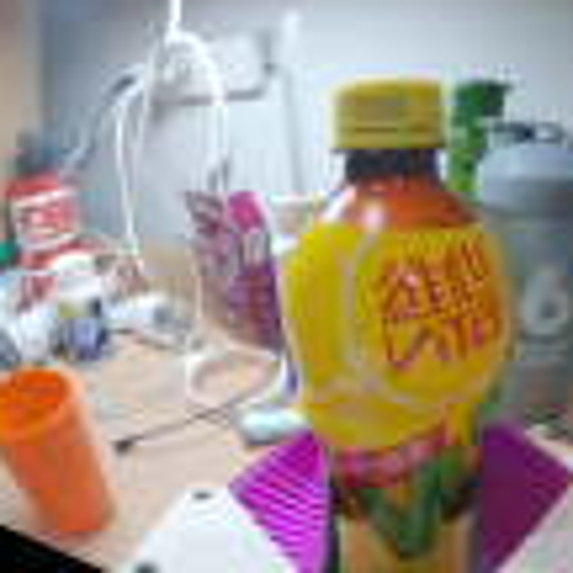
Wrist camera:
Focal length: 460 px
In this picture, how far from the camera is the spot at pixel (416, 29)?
47.4 centimetres
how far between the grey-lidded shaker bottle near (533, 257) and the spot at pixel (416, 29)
36.7 centimetres
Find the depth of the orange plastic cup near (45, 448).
22.3 centimetres
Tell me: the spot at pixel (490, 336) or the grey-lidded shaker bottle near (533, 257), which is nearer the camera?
the spot at pixel (490, 336)
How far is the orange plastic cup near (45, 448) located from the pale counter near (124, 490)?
9.4 centimetres
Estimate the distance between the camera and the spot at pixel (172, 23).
34.3 centimetres
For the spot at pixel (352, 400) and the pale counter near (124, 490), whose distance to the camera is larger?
the pale counter near (124, 490)
